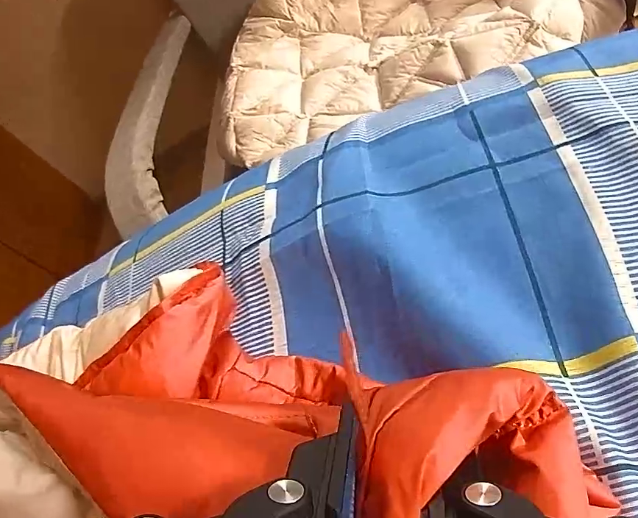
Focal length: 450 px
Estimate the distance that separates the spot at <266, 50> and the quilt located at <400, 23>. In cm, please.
approx. 17.8 centimetres
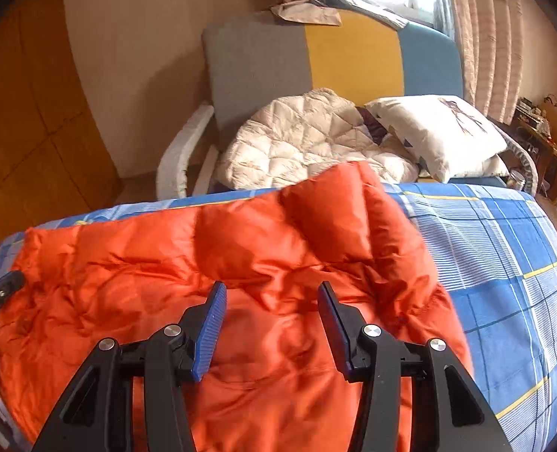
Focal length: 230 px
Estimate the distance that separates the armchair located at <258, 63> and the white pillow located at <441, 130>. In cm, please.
approx. 62.2 centimetres
